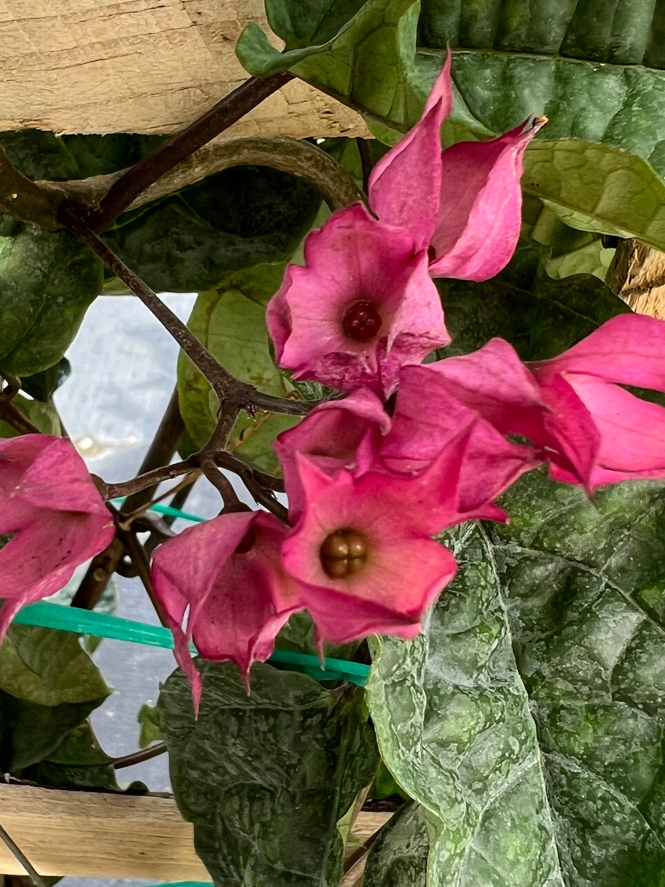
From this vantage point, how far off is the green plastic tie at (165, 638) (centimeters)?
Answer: About 23.7 centimeters
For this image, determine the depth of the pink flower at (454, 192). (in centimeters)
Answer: About 17.4 centimeters
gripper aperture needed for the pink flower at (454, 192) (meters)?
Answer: About 0.029 meters
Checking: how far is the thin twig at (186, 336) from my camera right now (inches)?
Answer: About 7.8 inches
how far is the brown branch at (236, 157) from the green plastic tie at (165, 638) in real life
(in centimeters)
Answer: About 8.7 centimeters
